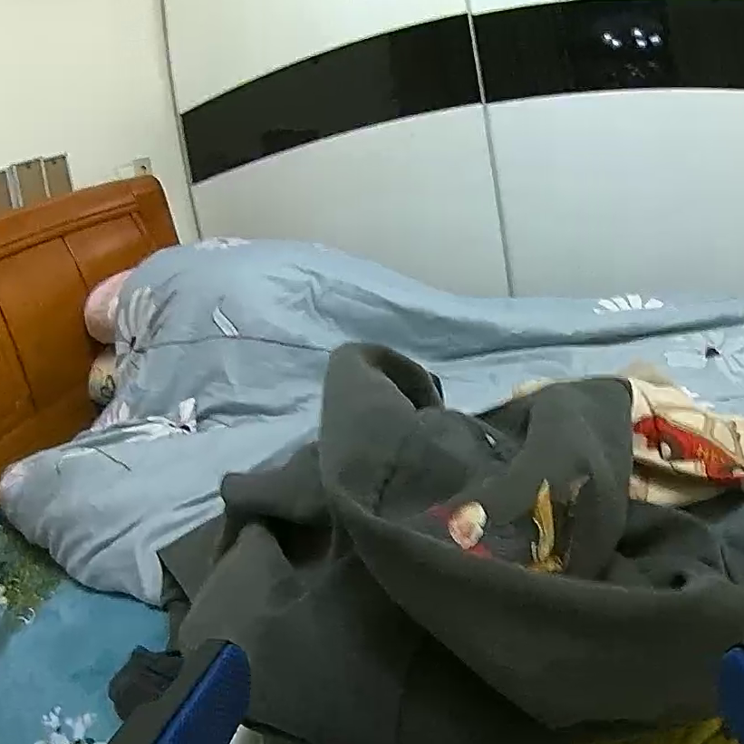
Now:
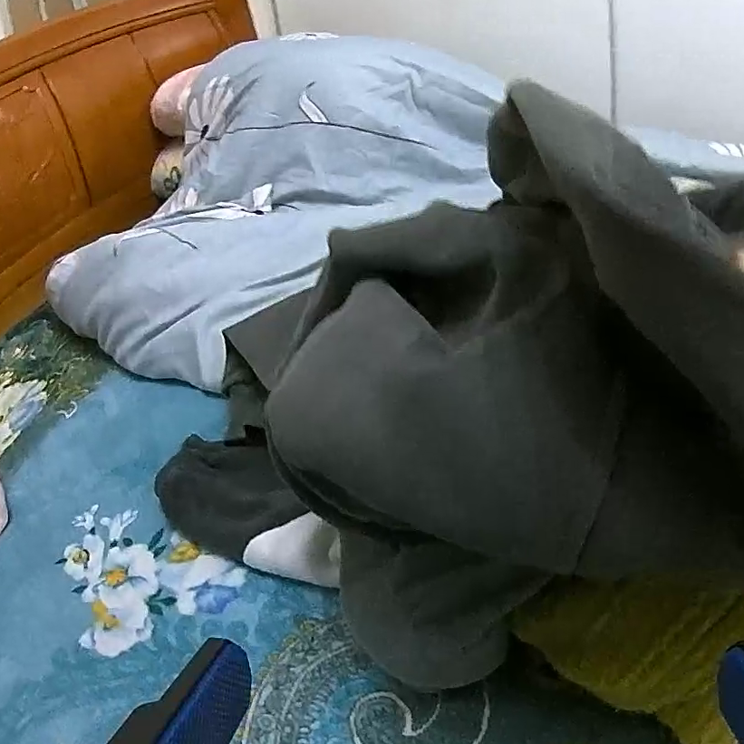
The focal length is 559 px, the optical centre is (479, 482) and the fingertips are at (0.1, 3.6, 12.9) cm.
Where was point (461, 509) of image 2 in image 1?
[310, 717]
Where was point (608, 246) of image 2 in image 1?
[358, 537]
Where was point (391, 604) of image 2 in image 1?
out of view
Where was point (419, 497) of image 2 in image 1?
[281, 709]
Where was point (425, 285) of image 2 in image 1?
[298, 527]
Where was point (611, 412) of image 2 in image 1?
[406, 635]
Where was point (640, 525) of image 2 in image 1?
[437, 720]
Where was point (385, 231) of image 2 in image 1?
[262, 481]
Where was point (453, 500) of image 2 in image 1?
[303, 711]
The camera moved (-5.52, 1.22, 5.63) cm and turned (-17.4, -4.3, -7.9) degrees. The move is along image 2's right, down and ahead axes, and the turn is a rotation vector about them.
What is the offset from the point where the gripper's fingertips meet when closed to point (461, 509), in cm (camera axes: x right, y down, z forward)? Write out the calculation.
In image 1: (310, 717)
Lens distortion: too large to triangulate
Depth by eye ~ 17.2 cm
Right of the camera = (x - centre x) * depth / focal length = (461 - 479) * 17.2 / 559 = -0.6 cm
Down from the camera = (y - centre y) * depth / focal length = (509 - 482) * 17.2 / 559 = 0.8 cm
Offset = (right, down, depth) - fingertips = (-0.6, 0.8, 17.2) - (0.1, 3.6, 12.9) = (-0.7, -2.8, 4.3) cm
Would closing now pinch that exact spot? no
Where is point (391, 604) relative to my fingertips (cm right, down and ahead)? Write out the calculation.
In image 1: out of view, so can't triangulate
Depth by eye ~ 26.8 cm
Right of the camera ~ -4.3 cm
Down from the camera ~ 6.0 cm
Offset = (right, down, depth) - fingertips = (-4.3, 6.0, 26.8) - (0.1, 3.6, 12.9) = (-4.4, 2.4, 13.9) cm
Would closing now pinch that exact spot? no
